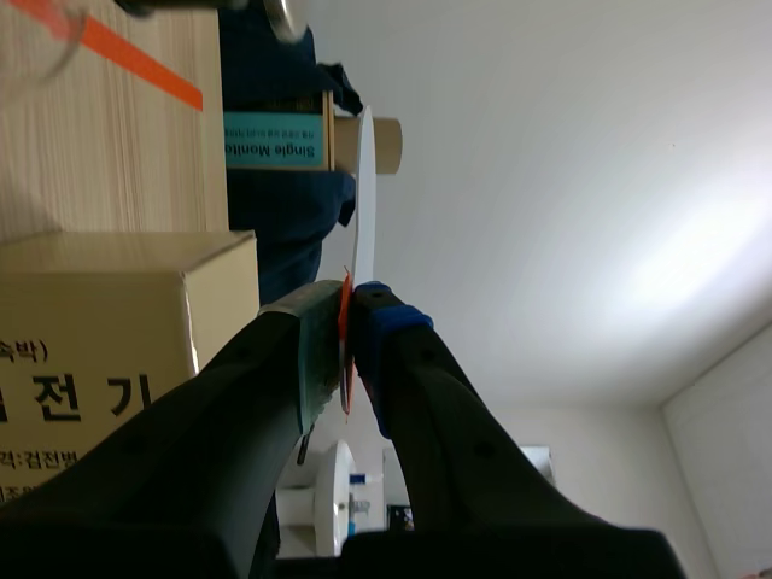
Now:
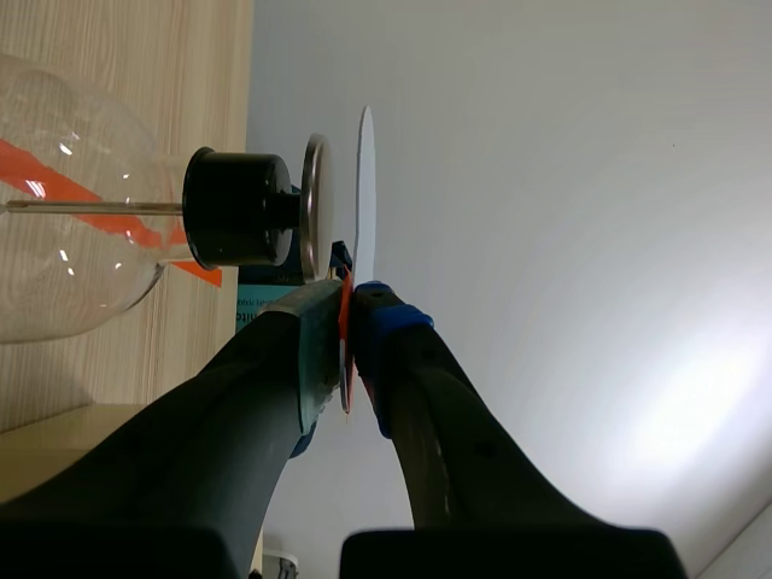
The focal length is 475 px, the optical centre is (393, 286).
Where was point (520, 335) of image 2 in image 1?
[531, 173]
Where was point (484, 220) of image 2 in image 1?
[500, 37]
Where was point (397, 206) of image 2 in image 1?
[400, 22]
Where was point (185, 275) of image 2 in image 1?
[155, 92]
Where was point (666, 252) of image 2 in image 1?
[704, 76]
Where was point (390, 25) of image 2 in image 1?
out of view
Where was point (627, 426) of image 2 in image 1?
[631, 266]
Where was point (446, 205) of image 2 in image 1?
[458, 19]
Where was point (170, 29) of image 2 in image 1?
out of view
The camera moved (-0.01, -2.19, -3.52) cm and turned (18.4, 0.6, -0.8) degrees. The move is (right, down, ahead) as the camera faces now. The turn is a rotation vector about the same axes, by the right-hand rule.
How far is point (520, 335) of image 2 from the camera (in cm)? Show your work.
Same point in image 1: (531, 173)
Lens distortion: small
Corrected for the turn = (531, 173) rotated by (-18.4, -0.6, 0.8) degrees = (523, 330)
Parallax in y = 330 - 335 = -5 px, too small to triangulate
Estimated depth ≈ 126.6 cm
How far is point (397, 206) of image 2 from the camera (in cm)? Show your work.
Same point in image 1: (400, 22)
Lens distortion: small
Corrected for the turn = (400, 22) rotated by (-18.4, -0.6, 0.8) degrees = (397, 197)
Parallax in y = 197 - 206 = -9 px, too small to triangulate
Estimated depth ≈ 106.2 cm
